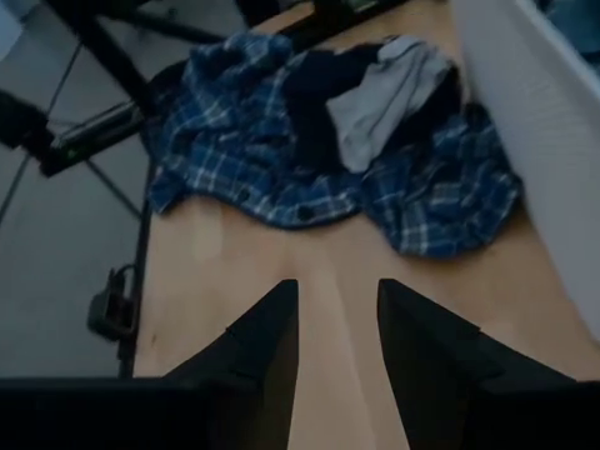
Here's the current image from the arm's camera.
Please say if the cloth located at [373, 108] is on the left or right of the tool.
right
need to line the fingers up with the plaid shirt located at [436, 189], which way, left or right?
right
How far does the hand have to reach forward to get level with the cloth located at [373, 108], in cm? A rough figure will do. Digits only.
34
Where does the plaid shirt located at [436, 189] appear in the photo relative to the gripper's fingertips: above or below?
Above.
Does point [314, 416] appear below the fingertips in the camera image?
Yes.
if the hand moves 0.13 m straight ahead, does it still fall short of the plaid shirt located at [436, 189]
Yes.
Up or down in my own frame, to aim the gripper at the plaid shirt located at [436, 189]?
down
